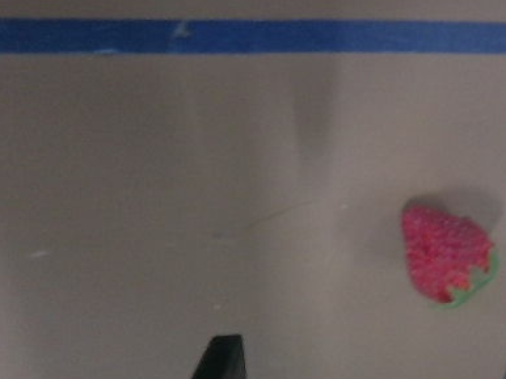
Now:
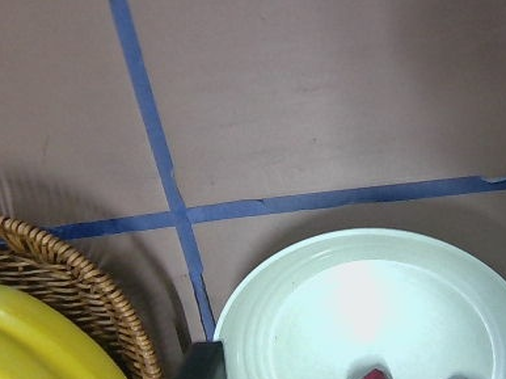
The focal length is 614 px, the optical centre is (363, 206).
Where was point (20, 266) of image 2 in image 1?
out of view
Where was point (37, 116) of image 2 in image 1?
out of view
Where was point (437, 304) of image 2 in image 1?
out of view
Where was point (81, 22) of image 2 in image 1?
out of view
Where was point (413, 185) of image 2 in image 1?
out of view
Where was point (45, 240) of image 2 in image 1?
out of view
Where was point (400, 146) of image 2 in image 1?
out of view
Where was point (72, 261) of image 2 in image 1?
out of view
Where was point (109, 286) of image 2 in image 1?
out of view
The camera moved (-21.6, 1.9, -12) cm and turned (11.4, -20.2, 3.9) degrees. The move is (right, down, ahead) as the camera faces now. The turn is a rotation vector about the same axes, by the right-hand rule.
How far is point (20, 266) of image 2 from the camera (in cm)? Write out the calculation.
Match in image 1: out of view, so can't triangulate
Depth by eye ≈ 37.0 cm
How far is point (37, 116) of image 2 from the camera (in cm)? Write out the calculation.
Match in image 1: out of view, so can't triangulate
Depth by eye ≈ 34.4 cm
